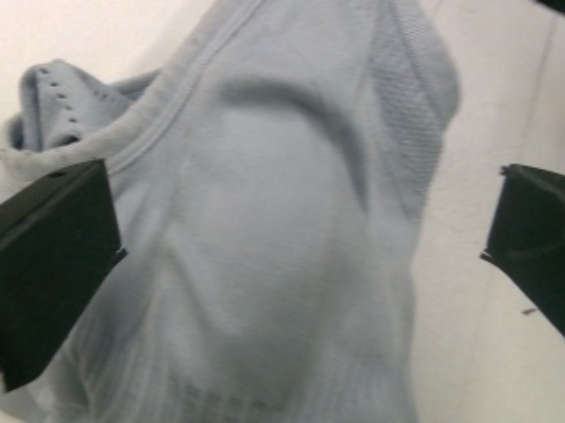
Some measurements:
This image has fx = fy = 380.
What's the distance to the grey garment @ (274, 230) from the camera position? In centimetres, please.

The camera is 11.9 centimetres from the grey garment @ (274, 230).

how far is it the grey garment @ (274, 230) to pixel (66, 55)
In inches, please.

~7.1 inches

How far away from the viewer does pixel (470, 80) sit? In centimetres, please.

The depth is 27.6 centimetres.

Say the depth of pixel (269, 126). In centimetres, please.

The depth is 12.8 centimetres.

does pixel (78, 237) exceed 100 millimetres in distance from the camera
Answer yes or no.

No

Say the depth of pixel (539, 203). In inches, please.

3.0 inches, roughly.

